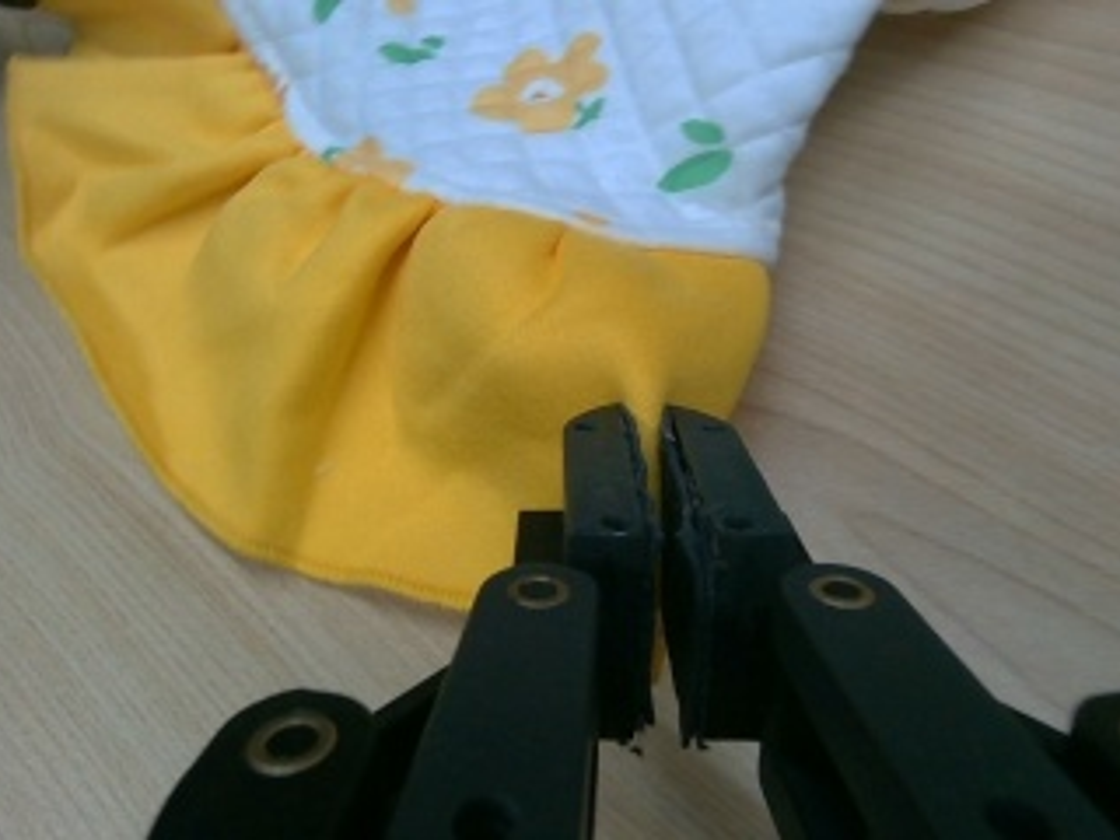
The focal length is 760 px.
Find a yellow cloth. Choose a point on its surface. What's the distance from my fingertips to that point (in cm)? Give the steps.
Where the fingertips would meet: pixel (636, 463), depth ≈ 11.2 cm
Yellow cloth: pixel (351, 337), depth ≈ 13.9 cm
Ahead = object depth - fingertip depth = 13.9 - 11.2 = 2.7 cm
Right of the fingertips ≈ -5.0 cm
Down from the fingertips ≈ -2.1 cm
Straight-line distance = √(ahead² + right² + down²) = √(2.7² + (-5.0)² + (-2.1)²) = 6.1 cm
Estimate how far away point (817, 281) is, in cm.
15.0
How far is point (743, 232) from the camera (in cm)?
12.9
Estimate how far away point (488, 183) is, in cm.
14.7
